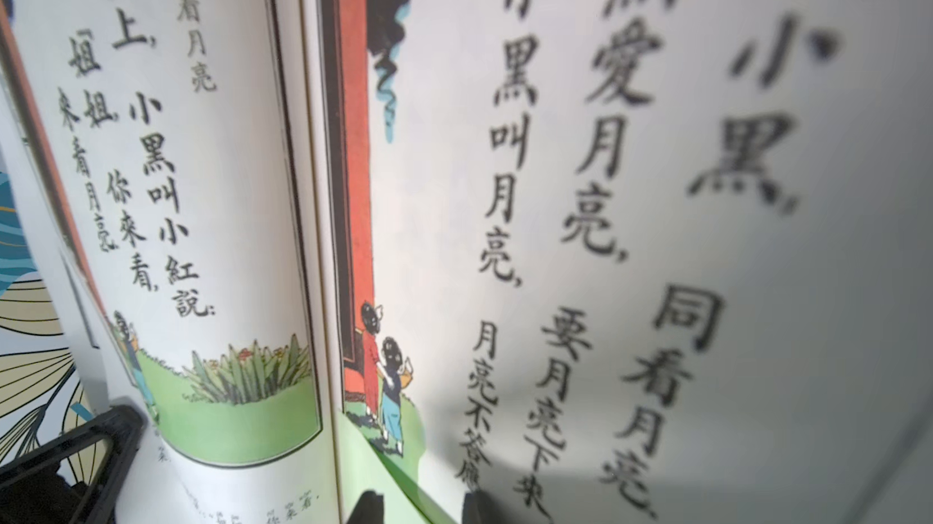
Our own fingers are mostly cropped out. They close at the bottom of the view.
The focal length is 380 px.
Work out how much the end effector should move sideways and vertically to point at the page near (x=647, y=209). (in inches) 1.1 inches to the right, 3.0 inches up.
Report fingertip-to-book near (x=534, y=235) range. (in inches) 2.8 inches.
